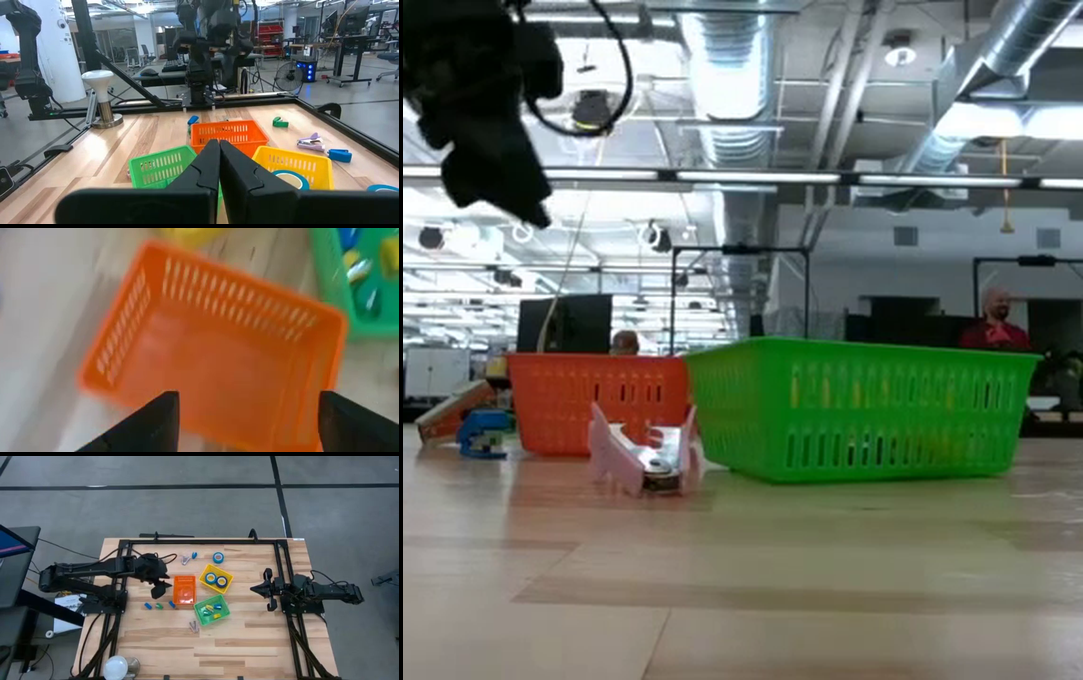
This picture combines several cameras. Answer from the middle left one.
In the real scene, the orange bin at (216, 357) and pixel (358, 432) are separated by 20.5 cm, point to point.
The range from the camera to pixel (97, 251) is 30.2 cm.
In this image, the depth of pixel (358, 432) is roughly 7.9 cm.
The orange bin at (216, 357) is at a depth of 28.2 cm.
Judging by eye, pixel (323, 411) is 9.8 cm from the camera.
From where the picture was taken, pixel (200, 371) is about 27.7 cm away.
A string stretched from pixel (323, 411) to pixel (102, 240) would measure 25.9 cm.
Between pixel (200, 371) and pixel (83, 285), the distance is 11.6 cm.
